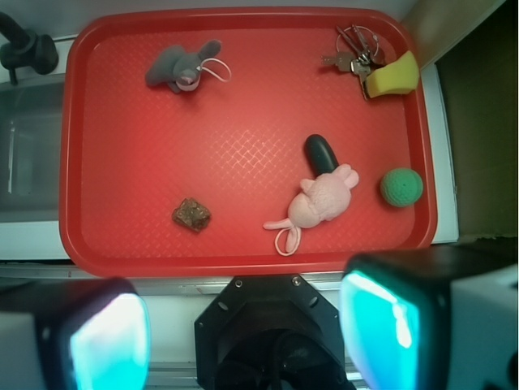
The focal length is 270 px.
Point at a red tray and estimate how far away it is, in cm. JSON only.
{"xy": [242, 121], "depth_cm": 30.1}
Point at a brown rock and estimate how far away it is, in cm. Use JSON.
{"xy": [190, 214], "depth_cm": 28.4}
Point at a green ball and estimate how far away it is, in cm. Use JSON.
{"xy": [402, 186], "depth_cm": 27.7}
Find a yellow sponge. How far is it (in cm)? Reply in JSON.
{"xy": [394, 75], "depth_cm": 27.1}
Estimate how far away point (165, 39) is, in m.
0.308
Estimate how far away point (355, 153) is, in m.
0.298
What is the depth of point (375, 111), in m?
0.300
